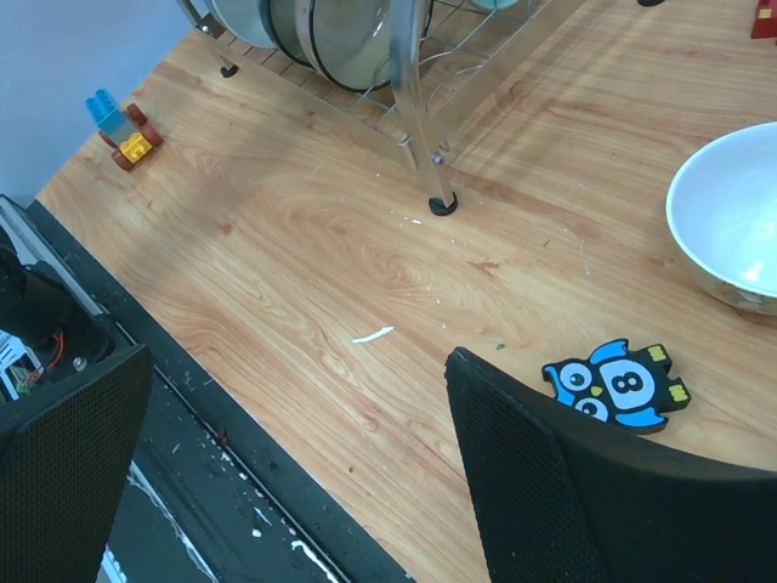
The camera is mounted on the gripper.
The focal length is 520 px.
Left or right of the gripper: the owl block at pixel column 617, row 388?

right

Give me the fingertip distance to the glossy cream ceramic bowl at pixel column 753, row 188. Answer in cm. Digits only.

33

The owl block at pixel column 617, row 388: still ahead of the fingertips after they advance 12 centimeters in the direction they face?

no

